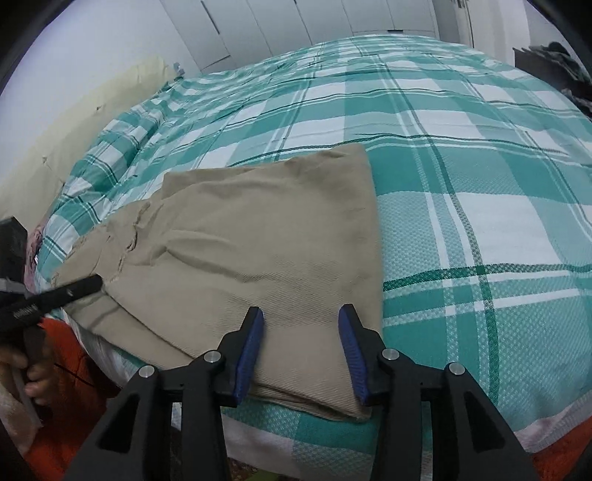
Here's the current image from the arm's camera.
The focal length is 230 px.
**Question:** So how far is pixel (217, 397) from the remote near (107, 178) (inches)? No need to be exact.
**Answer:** I can't answer that: there isn't a remote in the photo.

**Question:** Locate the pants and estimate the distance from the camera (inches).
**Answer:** (259, 237), 6 in

